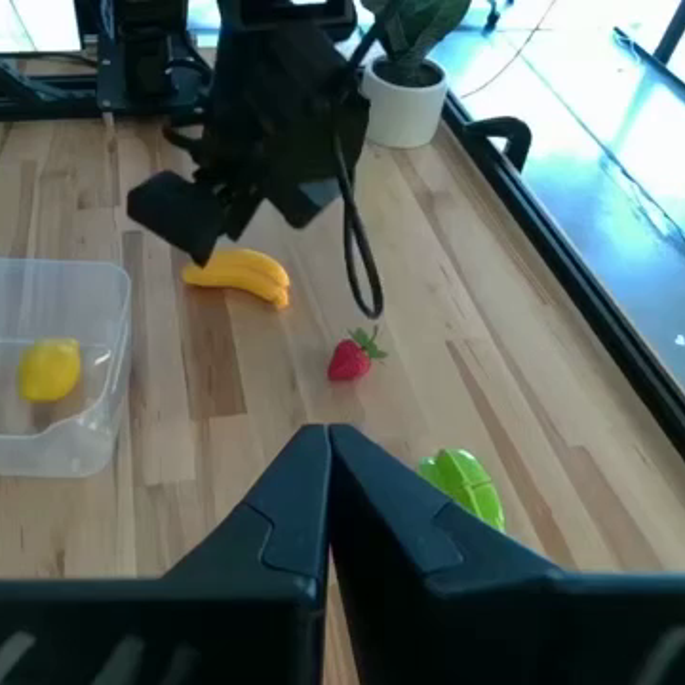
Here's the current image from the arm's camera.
| lateral gap from the fingertips to the strawberry | right: 0.058 m |
| lateral move to align with the lemon | left: 0.172 m |
| the banana seen at <244, 278> distance (gripper tips) | 0.435 m |
| the lemon depth along approach from the jaw tips | 0.319 m |
| gripper approach distance the strawberry | 0.358 m |
